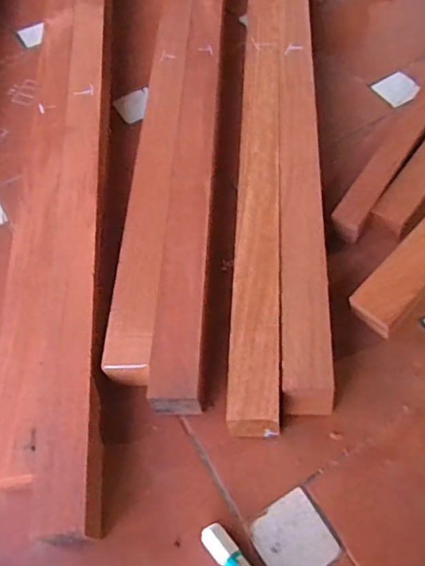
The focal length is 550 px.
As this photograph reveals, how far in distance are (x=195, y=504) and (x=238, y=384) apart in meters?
0.13

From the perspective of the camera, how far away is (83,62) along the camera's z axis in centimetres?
91.0

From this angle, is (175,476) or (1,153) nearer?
(175,476)

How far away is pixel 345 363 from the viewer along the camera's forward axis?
0.64m

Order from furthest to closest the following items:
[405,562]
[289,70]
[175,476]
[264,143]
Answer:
[289,70], [264,143], [175,476], [405,562]

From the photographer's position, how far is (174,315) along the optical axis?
25.31 inches

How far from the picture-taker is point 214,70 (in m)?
0.86

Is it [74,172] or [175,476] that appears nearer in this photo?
[175,476]

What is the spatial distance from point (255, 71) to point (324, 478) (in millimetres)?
605

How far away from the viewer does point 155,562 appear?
0.57m

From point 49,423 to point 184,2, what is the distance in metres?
0.76

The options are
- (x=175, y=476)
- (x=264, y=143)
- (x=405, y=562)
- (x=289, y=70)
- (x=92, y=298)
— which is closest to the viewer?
(x=405, y=562)

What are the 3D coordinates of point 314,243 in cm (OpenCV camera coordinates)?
(12.5, -4.8, 66.2)

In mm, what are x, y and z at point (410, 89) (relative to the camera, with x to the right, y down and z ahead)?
(319, -312, 848)

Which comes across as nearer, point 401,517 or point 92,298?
point 401,517

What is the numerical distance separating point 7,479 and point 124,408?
13.4 centimetres

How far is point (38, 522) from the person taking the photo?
549 millimetres

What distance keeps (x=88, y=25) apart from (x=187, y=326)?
627 mm

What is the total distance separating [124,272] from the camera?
68.0 centimetres

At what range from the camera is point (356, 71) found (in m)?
0.93

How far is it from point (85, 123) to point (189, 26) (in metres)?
0.27

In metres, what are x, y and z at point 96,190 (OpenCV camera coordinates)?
(-0.159, -0.128, 0.758)

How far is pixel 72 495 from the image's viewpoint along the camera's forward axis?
1.823 ft
